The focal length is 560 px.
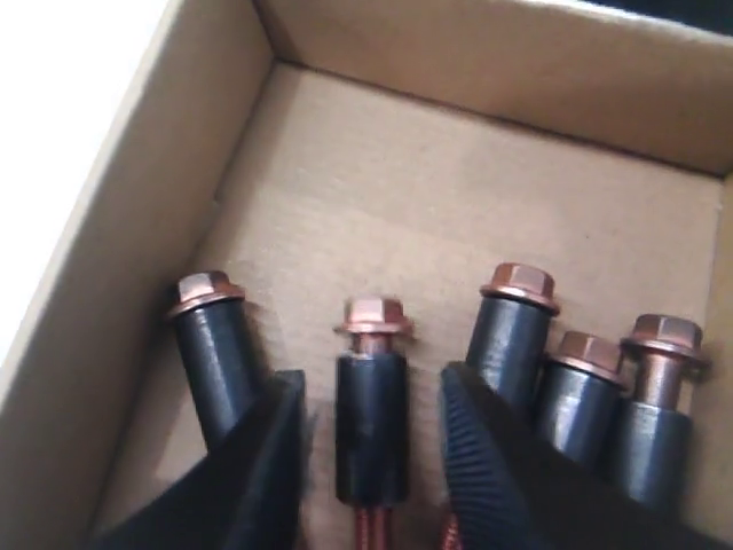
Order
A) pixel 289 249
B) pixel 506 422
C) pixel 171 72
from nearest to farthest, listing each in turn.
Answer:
pixel 506 422 → pixel 171 72 → pixel 289 249

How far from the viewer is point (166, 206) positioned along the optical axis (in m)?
0.134

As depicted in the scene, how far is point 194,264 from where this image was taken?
152mm

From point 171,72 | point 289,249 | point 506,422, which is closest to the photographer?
point 506,422

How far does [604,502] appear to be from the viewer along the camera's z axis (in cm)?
7.4

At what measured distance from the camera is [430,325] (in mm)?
152

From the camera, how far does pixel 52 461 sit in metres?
0.116

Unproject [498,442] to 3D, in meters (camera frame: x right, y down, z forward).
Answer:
(0.020, 0.030, 0.089)

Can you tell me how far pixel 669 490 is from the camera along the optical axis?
126 mm

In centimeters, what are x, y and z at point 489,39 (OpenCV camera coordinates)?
(2.8, -5.1, 13.5)

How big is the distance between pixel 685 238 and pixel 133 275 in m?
0.143

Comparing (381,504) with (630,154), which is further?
(630,154)

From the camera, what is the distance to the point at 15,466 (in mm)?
106

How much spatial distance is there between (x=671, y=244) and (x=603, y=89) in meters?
0.048

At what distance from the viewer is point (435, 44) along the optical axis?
0.468 ft

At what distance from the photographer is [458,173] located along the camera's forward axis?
0.160 m

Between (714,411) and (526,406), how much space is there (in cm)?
5.1

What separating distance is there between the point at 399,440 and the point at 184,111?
0.291 ft

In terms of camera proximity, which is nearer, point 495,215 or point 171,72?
point 171,72

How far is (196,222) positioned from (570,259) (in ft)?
0.334

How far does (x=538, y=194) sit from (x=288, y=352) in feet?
0.269

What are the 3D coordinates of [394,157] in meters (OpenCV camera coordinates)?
(0.007, -0.027, 0.161)

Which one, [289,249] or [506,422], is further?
[289,249]
